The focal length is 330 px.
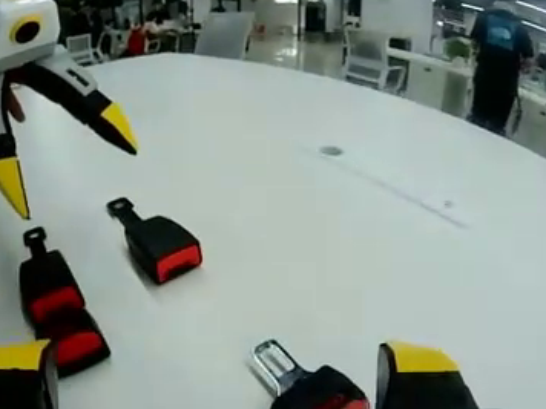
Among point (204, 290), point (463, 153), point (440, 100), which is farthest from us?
point (440, 100)

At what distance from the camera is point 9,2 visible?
13.8 cm

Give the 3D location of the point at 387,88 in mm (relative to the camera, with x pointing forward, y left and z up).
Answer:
(3024, -1203, 1155)

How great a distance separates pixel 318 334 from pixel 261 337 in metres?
0.045

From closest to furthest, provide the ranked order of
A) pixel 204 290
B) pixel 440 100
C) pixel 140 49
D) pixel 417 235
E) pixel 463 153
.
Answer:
1. pixel 204 290
2. pixel 417 235
3. pixel 463 153
4. pixel 440 100
5. pixel 140 49

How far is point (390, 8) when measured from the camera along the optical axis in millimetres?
4410

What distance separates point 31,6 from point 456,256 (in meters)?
0.465

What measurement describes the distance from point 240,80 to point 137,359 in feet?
3.260

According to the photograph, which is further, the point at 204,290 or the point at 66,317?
the point at 204,290

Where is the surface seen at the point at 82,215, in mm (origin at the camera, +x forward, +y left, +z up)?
(342, 227, -13)

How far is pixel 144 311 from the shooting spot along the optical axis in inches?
9.45

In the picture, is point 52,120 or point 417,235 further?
point 52,120

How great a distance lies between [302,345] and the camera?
0.754 ft

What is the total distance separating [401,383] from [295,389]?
0.087m

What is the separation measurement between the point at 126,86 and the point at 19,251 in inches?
33.45

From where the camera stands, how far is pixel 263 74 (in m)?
1.161

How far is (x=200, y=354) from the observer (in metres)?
0.214

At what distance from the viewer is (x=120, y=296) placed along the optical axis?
24.9 cm

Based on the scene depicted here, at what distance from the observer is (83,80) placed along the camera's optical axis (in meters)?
0.222

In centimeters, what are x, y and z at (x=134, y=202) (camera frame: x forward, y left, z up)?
(37.3, 16.9, 0.2)

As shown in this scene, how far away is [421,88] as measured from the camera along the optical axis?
9.655ft

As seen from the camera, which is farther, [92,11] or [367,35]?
[92,11]

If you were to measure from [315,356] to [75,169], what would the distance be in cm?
43.9
